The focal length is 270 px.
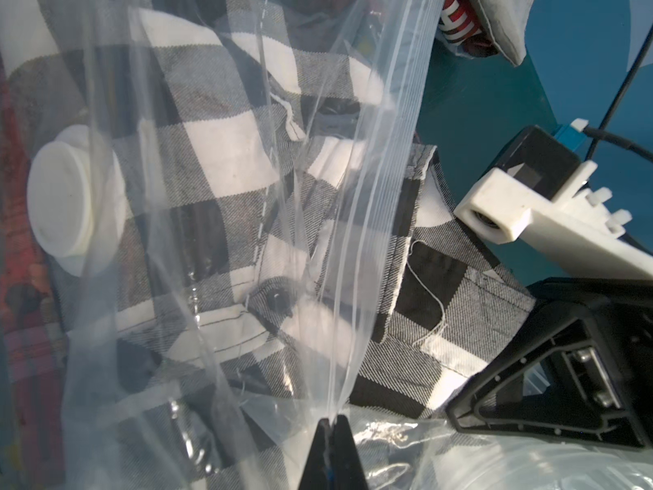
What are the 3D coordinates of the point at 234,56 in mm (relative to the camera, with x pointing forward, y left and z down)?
(170, 56, -107)

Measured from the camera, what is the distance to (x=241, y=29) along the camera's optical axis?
17.5 cm

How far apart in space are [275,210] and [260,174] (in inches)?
0.89

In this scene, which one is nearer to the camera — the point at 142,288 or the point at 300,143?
the point at 142,288

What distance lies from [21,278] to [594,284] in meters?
0.280

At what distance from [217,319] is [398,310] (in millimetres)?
103

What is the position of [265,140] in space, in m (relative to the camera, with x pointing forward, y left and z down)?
(0.173, 0.038, -0.061)

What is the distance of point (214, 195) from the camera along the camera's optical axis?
15.9 centimetres

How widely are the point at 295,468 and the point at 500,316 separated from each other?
0.421 ft

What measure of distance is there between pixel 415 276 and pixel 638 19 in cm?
50.4

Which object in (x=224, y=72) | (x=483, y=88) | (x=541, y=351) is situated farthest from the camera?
(x=483, y=88)

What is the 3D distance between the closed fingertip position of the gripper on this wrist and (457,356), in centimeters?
8.0

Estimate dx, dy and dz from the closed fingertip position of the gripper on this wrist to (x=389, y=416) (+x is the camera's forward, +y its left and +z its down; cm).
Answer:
(6.6, -3.5, 4.4)

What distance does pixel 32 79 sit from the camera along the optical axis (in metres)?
0.133

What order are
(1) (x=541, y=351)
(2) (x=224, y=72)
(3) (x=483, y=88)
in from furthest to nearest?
1. (3) (x=483, y=88)
2. (2) (x=224, y=72)
3. (1) (x=541, y=351)

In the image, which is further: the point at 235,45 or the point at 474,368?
the point at 235,45

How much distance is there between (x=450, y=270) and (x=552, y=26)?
1.653 feet

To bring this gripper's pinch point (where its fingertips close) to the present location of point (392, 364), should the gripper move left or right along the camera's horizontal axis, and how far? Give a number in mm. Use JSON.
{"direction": "right", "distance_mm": 33}

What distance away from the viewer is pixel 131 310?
147 mm

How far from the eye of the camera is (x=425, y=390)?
0.145 m

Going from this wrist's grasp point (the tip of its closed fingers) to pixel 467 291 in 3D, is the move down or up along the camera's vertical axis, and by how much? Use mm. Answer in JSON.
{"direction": "up", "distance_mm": 29}

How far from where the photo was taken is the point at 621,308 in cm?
12.0

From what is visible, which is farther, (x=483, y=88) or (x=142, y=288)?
(x=483, y=88)

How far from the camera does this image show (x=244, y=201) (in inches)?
6.57

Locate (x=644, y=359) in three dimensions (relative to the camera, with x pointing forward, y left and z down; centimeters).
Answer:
(11.5, -14.0, 4.7)

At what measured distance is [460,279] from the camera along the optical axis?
0.142 metres

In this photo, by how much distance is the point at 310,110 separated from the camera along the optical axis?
187 mm
